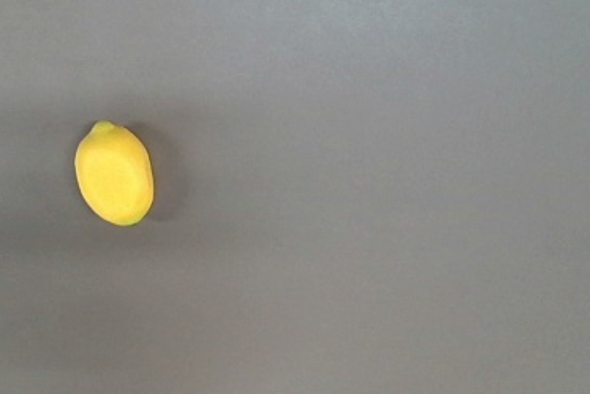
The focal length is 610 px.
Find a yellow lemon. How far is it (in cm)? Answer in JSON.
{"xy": [113, 160], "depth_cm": 50.4}
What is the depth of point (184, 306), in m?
0.594
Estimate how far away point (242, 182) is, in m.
0.560
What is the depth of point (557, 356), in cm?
60.2
